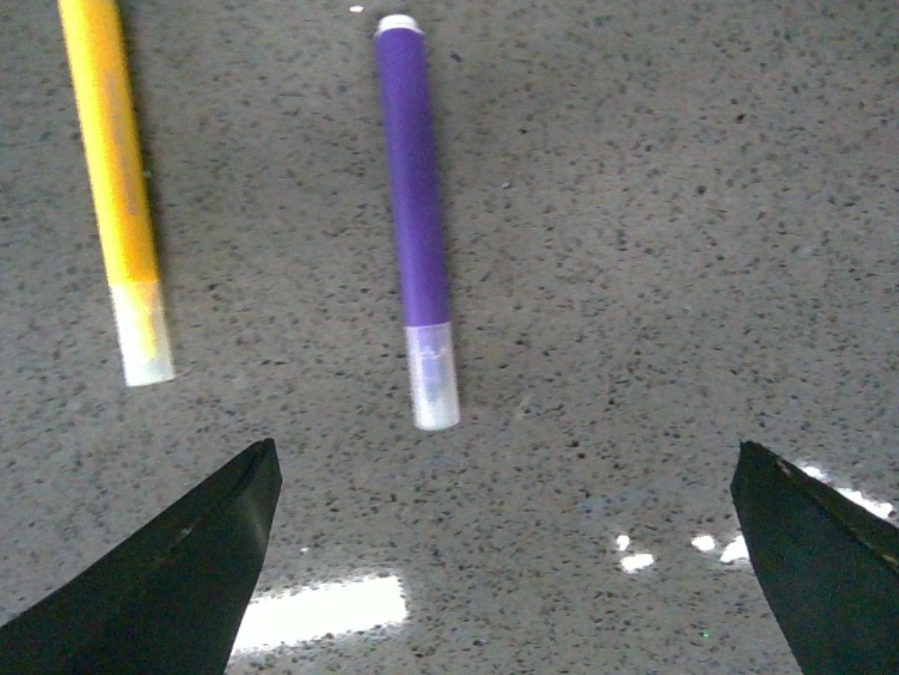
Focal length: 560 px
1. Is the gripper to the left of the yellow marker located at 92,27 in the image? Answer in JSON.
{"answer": false}
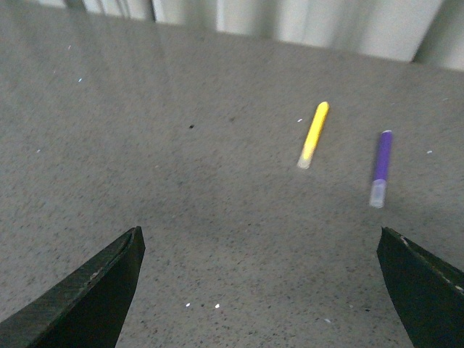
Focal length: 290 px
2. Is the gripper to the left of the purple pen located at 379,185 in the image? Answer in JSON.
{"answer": true}
